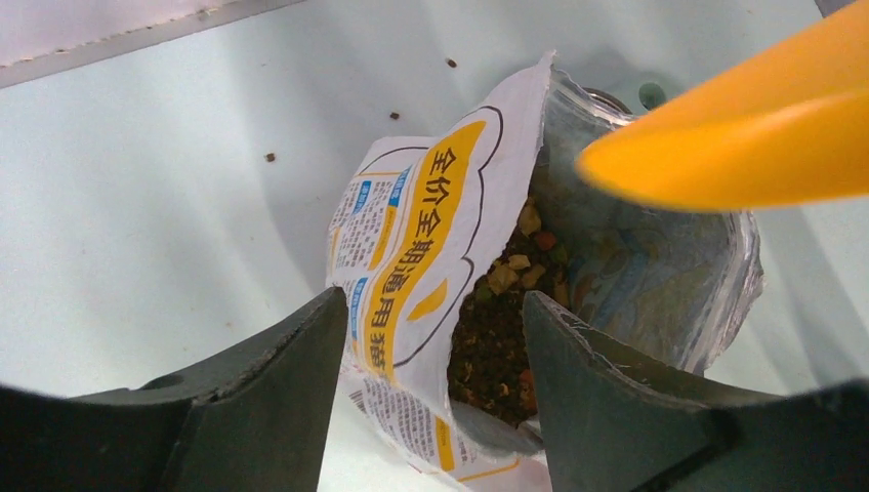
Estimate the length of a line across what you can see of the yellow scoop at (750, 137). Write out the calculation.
True size: about 3.4 cm
Endpoints: (718, 76), (787, 204)
Apparent size = sqrt((787 - 718)^2 + (204 - 76)^2) = 145 px
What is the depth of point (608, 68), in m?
0.530
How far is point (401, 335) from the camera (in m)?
0.179
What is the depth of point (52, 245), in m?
0.404
